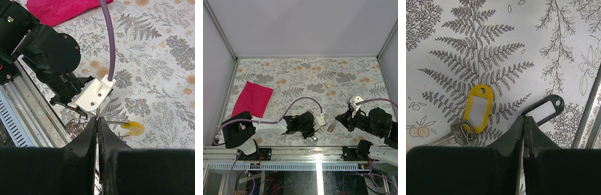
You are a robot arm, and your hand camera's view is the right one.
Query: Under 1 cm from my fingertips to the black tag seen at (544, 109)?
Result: No.
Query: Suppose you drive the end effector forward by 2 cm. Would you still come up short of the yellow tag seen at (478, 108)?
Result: No.
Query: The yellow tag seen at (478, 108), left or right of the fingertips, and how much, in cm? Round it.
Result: Close to 4 cm to the left.
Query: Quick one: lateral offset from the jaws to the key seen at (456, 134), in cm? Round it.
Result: About 6 cm to the left.
